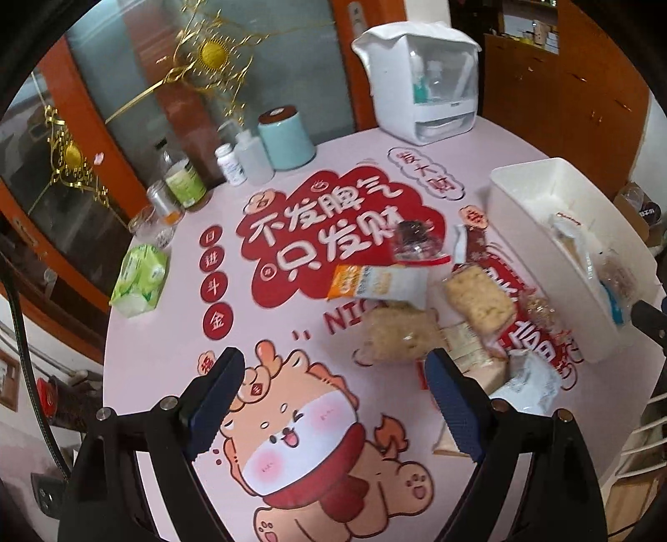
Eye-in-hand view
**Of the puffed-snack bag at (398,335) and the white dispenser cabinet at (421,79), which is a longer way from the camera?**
white dispenser cabinet

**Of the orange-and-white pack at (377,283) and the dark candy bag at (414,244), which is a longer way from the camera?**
dark candy bag

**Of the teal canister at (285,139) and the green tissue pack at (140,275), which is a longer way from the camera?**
teal canister

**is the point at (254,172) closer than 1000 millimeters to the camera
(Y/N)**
Y.

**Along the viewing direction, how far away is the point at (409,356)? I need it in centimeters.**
25

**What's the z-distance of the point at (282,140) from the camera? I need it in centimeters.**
49

